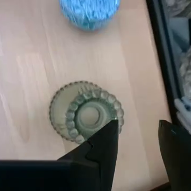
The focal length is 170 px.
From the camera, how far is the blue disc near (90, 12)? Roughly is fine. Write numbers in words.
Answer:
Seventeen centimetres
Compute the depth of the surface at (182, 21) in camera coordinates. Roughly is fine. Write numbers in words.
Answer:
Twenty-four centimetres
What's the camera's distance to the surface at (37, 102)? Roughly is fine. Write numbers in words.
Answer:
Twenty centimetres
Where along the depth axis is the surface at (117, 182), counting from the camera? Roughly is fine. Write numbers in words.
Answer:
Twenty-one centimetres
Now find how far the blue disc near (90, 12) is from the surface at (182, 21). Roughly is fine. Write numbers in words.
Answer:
Fifteen centimetres
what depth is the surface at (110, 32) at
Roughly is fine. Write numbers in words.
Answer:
Twenty-two centimetres
